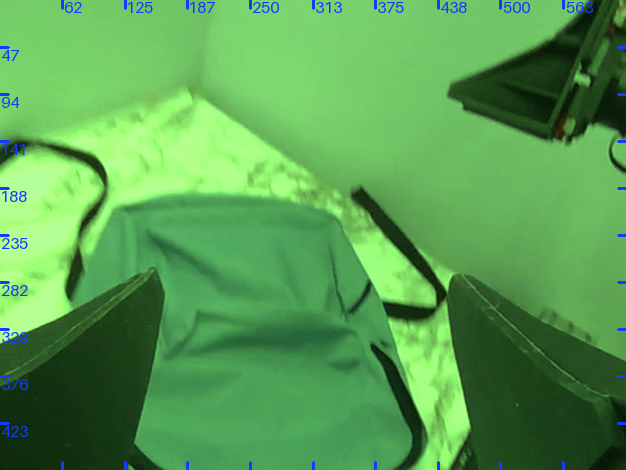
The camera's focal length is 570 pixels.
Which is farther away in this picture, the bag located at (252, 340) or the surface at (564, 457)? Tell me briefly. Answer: The bag located at (252, 340) is farther.
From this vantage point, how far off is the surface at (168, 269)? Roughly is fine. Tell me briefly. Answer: 25 in, roughly.
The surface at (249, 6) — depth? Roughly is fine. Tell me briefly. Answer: The camera is 38 in from the surface at (249, 6).
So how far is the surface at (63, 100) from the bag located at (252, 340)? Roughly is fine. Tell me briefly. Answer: Just about 20 in.
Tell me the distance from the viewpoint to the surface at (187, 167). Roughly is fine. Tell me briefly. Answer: Close to 35 in.
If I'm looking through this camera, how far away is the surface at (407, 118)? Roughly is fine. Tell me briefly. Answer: About 35 in from the camera.
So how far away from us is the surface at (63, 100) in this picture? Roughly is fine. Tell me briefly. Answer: 33 in.
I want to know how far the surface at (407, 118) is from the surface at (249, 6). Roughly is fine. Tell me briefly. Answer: roughly 13 in
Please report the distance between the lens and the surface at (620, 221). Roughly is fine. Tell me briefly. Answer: About 31 in from the camera.
